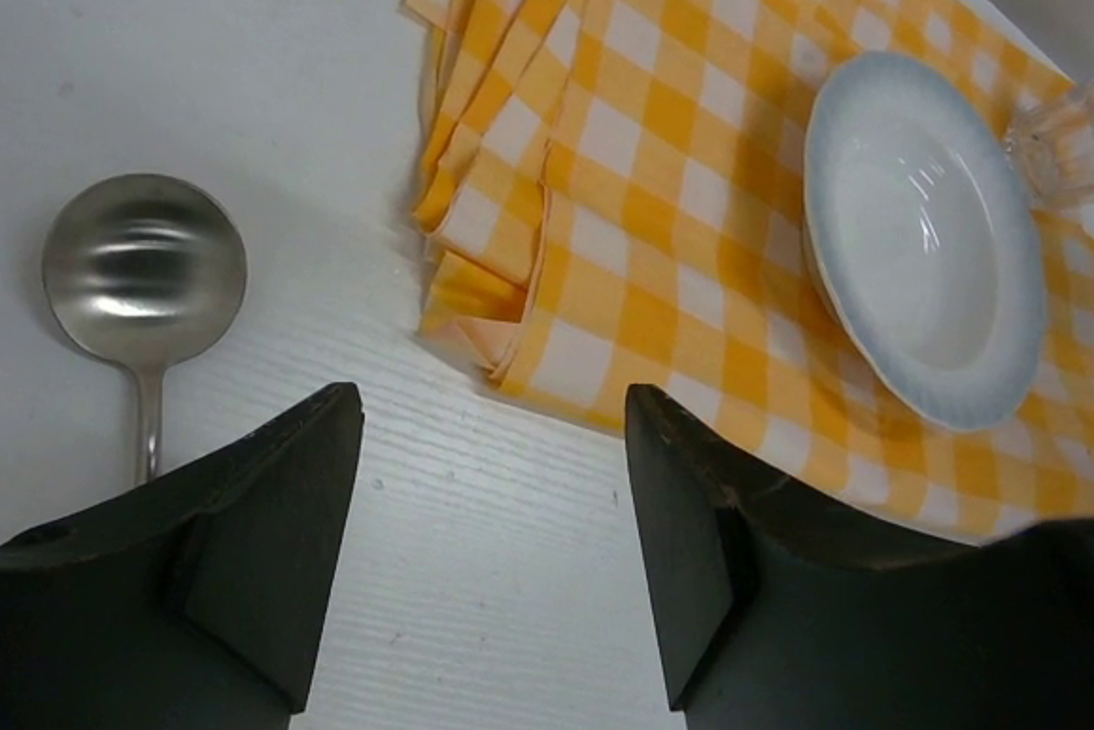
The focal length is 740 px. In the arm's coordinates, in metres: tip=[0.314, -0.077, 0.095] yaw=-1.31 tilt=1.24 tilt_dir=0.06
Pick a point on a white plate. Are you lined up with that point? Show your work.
White plate: at (924, 241)
Going straight down, the gripper lands at: (365, 448)
Offset right in the picture ≈ 0.282 m
Offset up in the picture ≈ 0.117 m
Picture right, in the arm's axes = (cos(yaw), sin(yaw)) = (cos(-1.31), sin(-1.31)) = (0.258, -0.966)
Picture up, in the arm's axes = (-sin(yaw), cos(yaw)) = (0.966, 0.258)
Move = offset right × picture right + offset up × picture up = 0.282 × (0.258, -0.966) + 0.117 × (0.966, 0.258) = (0.186, -0.242) m
New position = tip + move = (0.314, -0.077) + (0.186, -0.242) = (0.500, -0.319) m
Length of the move = √(0.186² + (-0.242)²) = 0.305 m
Lined up (within 0.02 m)? 0.305 ≥ 0.02, so no
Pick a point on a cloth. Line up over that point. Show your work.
Cloth: at (609, 214)
Going straight down, the gripper lands at: (365, 448)
Offset right in the picture ≈ 0.087 m
Offset up in the picture ≈ 0.092 m
Picture right, in the arm's axes = (cos(yaw), sin(yaw)) = (cos(-1.31), sin(-1.31)) = (0.258, -0.966)
Picture up, in the arm's axes = (-sin(yaw), cos(yaw)) = (0.966, 0.258)
Move = offset right × picture right + offset up × picture up = 0.087 × (0.258, -0.966) + 0.092 × (0.966, 0.258) = (0.111, -0.060) m
New position = tip + move = (0.314, -0.077) + (0.111, -0.060) = (0.425, -0.137) m
Length of the move = √(0.111² + (-0.060)²) = 0.126 m
Already lined up (within 0.02 m)? 0.126 ≥ 0.02, so no
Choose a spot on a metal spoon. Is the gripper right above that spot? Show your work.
Metal spoon: at (142, 269)
Going straight down, the gripper lands at: (365, 448)
Offset right in the picture ≈ -0.067 m
Offset up in the picture ≈ 0.039 m
Picture right, in the arm's axes = (cos(yaw), sin(yaw)) = (cos(-1.31), sin(-1.31)) = (0.258, -0.966)
Picture up, in the arm's axes = (-sin(yaw), cos(yaw)) = (0.966, 0.258)
Move = offset right × picture right + offset up × picture up = -0.067 × (0.258, -0.966) + 0.039 × (0.966, 0.258) = (0.020, 0.075) m
New position = tip + move = (0.314, -0.077) + (0.020, 0.075) = (0.334, -0.002) m
Length of the move = √(0.020² + 0.075²) = 0.078 m
Lined up (within 0.02 m)? 0.078 ≥ 0.02, so no
